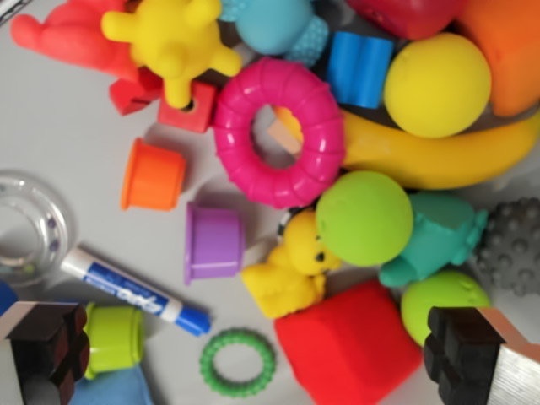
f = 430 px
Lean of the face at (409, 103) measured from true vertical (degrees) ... 48
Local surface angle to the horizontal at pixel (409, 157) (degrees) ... 8
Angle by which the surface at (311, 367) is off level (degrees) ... 46
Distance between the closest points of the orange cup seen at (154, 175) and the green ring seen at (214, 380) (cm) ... 12.1
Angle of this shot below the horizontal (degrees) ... 73
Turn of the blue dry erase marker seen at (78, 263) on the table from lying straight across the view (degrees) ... 31
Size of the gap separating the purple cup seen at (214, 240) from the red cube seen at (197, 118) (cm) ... 4.7
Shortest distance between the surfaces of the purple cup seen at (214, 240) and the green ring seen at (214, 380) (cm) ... 7.4
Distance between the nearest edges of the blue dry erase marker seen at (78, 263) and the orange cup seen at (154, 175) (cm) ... 6.7
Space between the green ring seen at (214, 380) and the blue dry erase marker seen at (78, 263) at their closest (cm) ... 1.3
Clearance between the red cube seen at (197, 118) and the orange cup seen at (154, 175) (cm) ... 1.6
